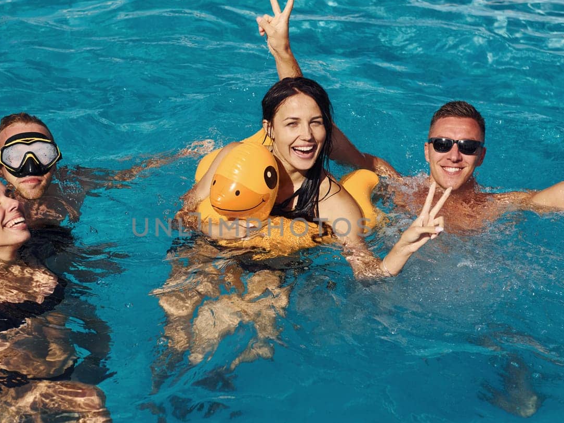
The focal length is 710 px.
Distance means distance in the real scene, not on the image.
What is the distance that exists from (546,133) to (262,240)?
467 cm

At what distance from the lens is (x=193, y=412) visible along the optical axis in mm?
4421

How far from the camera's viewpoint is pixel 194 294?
5192mm

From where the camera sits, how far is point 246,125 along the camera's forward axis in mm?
8510

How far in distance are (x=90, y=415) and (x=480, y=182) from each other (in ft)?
16.8

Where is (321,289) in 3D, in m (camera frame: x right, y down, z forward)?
(0.31, 0.61, 5.47)

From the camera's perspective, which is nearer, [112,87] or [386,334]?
[386,334]

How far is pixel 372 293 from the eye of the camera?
5539 mm

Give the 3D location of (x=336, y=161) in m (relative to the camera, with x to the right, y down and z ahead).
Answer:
(0.51, -0.48, 6.74)

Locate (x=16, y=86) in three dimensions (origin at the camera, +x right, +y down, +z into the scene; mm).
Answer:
(-3432, -1620, 9018)

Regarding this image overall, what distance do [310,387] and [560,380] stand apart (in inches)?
67.2

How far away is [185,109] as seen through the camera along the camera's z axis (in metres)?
8.75

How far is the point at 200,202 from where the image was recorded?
18.7ft

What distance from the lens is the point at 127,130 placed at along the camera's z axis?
8.36 meters

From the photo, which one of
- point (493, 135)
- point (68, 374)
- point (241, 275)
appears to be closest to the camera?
point (68, 374)

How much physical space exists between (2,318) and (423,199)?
12.0ft

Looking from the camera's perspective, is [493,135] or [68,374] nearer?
[68,374]

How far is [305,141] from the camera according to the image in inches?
205

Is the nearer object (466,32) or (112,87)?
(112,87)

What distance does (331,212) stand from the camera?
5426 mm

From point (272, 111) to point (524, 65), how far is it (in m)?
6.22

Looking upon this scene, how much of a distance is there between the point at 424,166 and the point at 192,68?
143 inches

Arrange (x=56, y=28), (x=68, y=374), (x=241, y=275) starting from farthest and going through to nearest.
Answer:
(x=56, y=28)
(x=241, y=275)
(x=68, y=374)
